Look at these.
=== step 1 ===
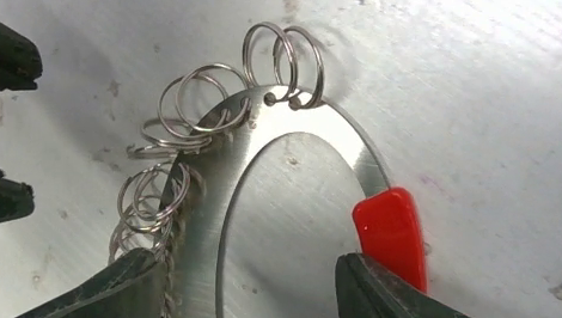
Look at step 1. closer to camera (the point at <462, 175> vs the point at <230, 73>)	point at <462, 175>
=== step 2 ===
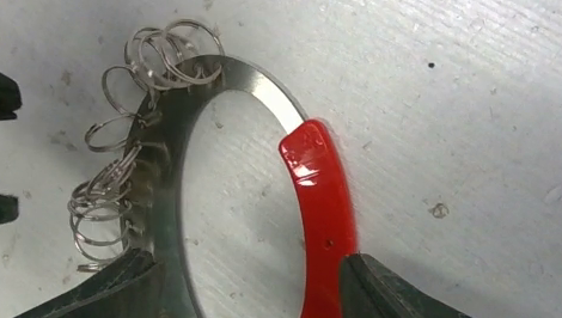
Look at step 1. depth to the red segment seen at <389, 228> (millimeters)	146
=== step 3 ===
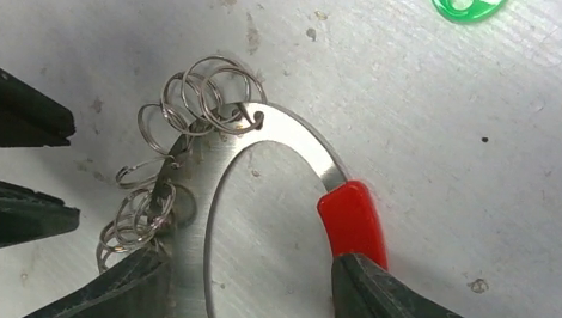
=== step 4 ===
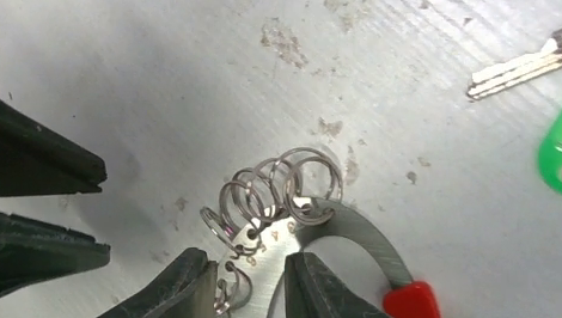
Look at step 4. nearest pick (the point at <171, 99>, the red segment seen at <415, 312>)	red segment seen at <415, 312>
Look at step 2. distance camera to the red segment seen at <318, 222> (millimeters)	176
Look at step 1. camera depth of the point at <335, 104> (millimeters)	152
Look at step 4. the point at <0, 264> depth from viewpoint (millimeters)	150
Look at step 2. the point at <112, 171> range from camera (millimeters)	207
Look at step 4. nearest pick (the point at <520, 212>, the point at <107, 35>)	point at <520, 212>
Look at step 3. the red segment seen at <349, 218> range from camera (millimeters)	169
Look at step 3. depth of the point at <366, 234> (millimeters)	167
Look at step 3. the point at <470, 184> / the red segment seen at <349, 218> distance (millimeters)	38
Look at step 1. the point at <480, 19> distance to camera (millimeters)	135
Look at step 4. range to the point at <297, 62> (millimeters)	188
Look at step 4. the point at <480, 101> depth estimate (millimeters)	166
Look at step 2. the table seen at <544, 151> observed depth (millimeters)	153
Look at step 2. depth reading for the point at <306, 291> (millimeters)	181
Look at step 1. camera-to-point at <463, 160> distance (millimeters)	140
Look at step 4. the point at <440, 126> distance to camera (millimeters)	171
